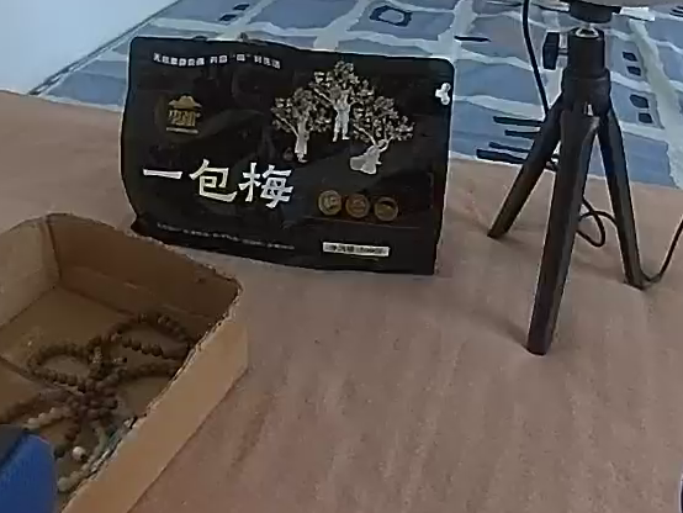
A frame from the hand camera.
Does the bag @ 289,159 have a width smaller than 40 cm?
yes
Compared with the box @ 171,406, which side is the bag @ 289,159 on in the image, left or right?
right
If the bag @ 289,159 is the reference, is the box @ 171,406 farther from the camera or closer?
closer
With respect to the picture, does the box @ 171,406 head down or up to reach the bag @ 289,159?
up
